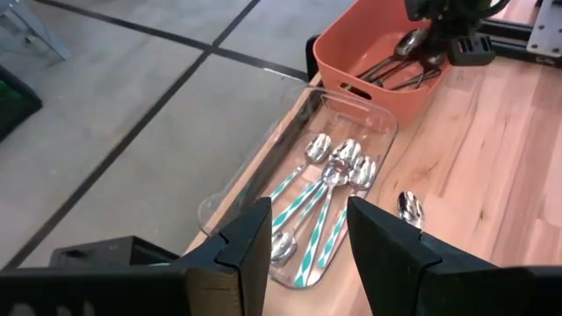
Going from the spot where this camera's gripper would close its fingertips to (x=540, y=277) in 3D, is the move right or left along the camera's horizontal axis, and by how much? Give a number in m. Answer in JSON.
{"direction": "right", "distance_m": 0.022}

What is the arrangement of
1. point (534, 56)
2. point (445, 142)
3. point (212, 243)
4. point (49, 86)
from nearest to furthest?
1. point (212, 243)
2. point (445, 142)
3. point (534, 56)
4. point (49, 86)

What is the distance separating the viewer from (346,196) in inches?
17.01

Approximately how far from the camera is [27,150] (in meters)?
1.845

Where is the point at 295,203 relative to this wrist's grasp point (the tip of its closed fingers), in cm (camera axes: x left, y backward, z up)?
(-0.8, -31.9, -4.4)

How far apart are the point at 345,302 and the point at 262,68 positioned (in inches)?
65.72

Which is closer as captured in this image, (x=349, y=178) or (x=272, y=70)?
(x=349, y=178)

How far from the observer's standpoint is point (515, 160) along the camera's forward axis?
418 millimetres

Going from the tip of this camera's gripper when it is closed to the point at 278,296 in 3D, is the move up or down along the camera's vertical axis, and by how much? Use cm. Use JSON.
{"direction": "down", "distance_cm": 16.1}

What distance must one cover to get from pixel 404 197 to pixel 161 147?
1534 mm

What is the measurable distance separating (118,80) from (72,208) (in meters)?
0.988

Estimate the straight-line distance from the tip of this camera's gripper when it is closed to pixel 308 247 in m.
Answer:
0.303

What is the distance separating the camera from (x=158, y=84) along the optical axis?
1936 millimetres

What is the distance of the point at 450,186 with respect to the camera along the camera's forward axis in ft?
1.362

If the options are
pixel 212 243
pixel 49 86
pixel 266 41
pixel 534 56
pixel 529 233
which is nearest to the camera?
pixel 212 243

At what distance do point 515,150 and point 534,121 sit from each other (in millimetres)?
67

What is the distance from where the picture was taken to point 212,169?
1.500 meters

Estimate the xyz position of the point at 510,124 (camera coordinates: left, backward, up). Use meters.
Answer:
(-0.361, -0.448, 0.059)

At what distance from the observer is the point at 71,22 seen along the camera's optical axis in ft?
8.599

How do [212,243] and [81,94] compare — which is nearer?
[212,243]

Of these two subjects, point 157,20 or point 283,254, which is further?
point 157,20

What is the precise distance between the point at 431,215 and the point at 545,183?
0.541 feet

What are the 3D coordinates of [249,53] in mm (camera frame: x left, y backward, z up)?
(231, -1930, 738)

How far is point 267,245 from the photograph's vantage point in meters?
0.091

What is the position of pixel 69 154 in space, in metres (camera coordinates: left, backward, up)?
(1.339, -1.760, 0.047)

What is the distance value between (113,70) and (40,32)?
2.188 ft

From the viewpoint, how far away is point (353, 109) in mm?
464
